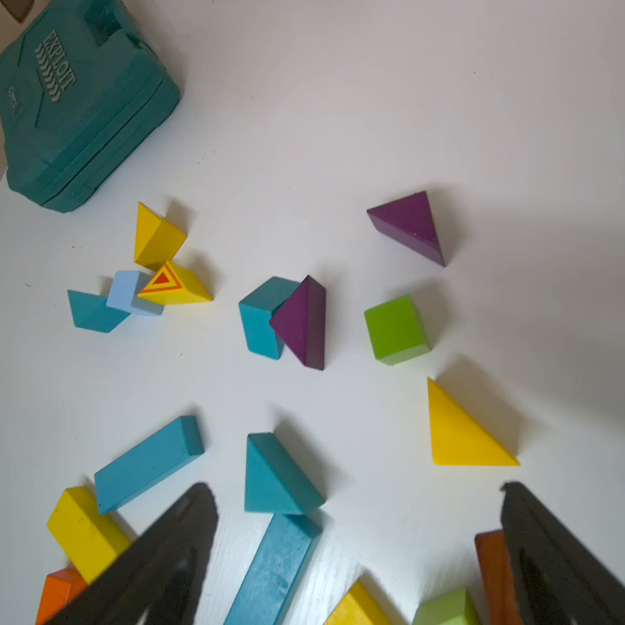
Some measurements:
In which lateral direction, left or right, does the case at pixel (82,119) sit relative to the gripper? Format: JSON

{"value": "left"}

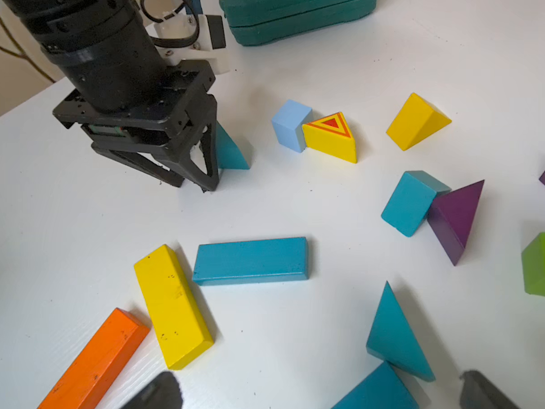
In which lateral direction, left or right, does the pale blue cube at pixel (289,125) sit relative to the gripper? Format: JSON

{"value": "left"}

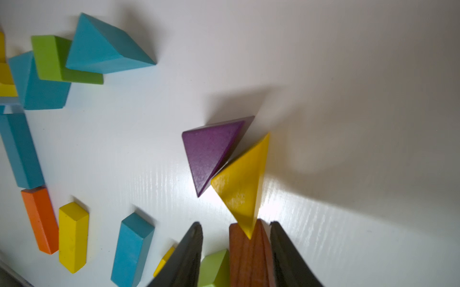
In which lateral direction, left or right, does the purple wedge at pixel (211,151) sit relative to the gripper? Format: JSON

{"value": "left"}

